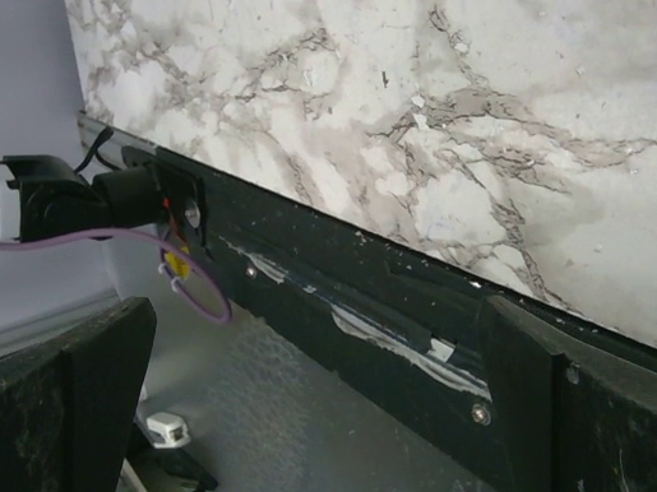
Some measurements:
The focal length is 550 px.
**Estimate the real-world distance between the surface at (227, 472) and the surface at (448, 86).**
I'd say 59.5 cm.

**What's the distance from my viewpoint to the surface at (244, 210)?**
Approximately 47.2 cm.

**I'm wondering how far the surface at (383, 366) is from the surface at (244, 210).**
About 18.6 cm.

**Give the 3D distance separating the surface at (225, 278) and the surface at (625, 31).**
It's about 40.7 cm.

**I'd like the distance from the camera to the surface at (227, 472).**
Estimated at 69.9 cm.

**Quick one: depth of the surface at (411, 286)?**
32.8 cm from the camera.

**Say the depth of the surface at (383, 366).**
I'd estimate 36.7 cm.

**What depth does the camera see the surface at (448, 86) at?**
Somewhere near 26.4 cm.

